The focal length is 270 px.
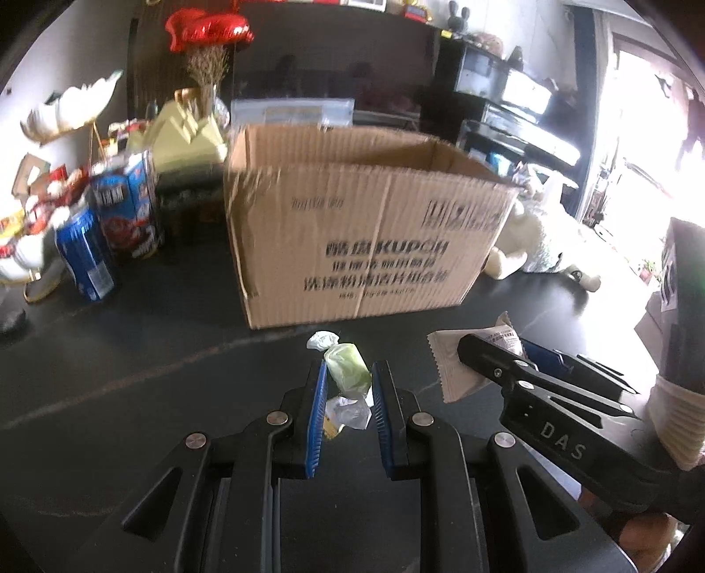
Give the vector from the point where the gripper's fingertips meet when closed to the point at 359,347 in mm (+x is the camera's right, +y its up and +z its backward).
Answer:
(10, -9, -113)

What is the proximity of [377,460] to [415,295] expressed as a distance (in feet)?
0.51

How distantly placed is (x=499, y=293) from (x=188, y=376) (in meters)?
0.37

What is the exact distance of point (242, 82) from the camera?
1031 mm

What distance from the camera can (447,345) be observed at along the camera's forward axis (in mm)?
163

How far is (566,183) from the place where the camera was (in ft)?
4.47

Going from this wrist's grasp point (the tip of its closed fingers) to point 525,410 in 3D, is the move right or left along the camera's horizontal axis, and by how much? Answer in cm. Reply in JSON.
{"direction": "right", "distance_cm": 6.4}

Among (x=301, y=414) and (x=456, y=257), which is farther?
(x=456, y=257)

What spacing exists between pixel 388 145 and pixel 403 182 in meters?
0.15

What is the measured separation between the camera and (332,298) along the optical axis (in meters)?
0.23

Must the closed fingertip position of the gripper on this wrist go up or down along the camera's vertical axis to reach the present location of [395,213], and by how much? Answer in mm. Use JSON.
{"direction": "up", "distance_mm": 95}

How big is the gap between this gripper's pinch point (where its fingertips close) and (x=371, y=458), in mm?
93

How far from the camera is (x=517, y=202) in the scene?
33.9cm

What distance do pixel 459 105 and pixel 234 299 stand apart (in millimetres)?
1635

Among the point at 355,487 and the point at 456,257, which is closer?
the point at 355,487

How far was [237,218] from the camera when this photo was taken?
0.507 ft

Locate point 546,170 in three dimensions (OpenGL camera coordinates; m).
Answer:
(1.296, 0.847, -1.278)

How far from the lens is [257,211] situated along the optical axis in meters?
0.15

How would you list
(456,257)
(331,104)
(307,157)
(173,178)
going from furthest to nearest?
(331,104)
(173,178)
(307,157)
(456,257)

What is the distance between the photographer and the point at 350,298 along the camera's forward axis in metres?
0.24

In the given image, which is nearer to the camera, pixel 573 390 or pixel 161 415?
pixel 573 390

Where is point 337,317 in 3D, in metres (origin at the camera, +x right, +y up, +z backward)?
(-0.011, -0.017, -0.256)

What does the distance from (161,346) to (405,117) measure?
5.798 feet

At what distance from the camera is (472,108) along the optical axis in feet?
3.60

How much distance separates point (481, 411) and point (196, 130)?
20.65 inches

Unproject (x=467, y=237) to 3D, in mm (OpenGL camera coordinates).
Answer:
(103, 53, -214)

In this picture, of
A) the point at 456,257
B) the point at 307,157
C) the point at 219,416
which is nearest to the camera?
the point at 219,416
